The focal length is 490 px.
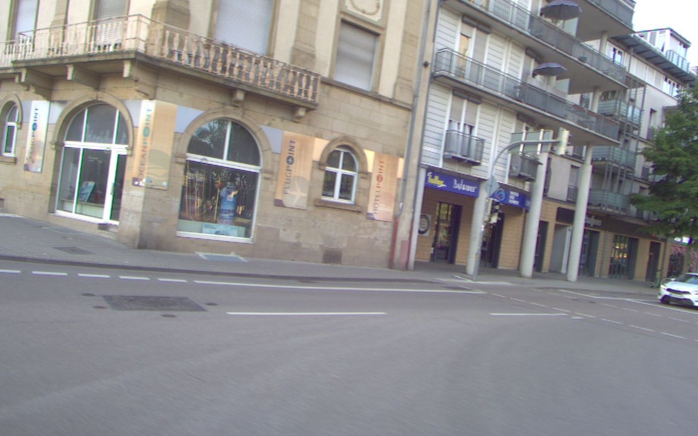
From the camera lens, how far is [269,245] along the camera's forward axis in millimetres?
14894

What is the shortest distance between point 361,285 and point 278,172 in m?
4.30

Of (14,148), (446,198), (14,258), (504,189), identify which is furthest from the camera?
(446,198)

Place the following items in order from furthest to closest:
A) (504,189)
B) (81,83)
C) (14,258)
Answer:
(504,189)
(81,83)
(14,258)

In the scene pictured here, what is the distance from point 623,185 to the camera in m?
31.1

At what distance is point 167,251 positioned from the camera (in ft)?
43.1

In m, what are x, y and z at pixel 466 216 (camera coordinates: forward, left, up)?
(25.32, -6.10, 0.09)

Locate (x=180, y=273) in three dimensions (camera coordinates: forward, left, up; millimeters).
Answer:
(11086, 3803, -1214)

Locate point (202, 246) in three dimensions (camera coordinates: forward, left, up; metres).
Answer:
(13.76, 4.11, -0.79)

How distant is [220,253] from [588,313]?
1019 centimetres

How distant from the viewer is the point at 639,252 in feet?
117

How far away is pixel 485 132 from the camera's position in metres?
20.1

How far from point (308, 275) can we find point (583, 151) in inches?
953

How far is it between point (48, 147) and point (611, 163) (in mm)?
29569

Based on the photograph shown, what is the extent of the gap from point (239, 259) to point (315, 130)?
15.0 feet

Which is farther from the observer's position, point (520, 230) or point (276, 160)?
point (520, 230)

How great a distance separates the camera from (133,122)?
13.3 m

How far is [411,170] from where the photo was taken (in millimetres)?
17736

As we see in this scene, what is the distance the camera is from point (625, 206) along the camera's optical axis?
3143cm

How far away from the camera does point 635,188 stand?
1369 inches

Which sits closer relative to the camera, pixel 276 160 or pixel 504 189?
pixel 276 160

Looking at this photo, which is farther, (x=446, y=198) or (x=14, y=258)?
(x=446, y=198)

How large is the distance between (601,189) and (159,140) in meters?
29.6
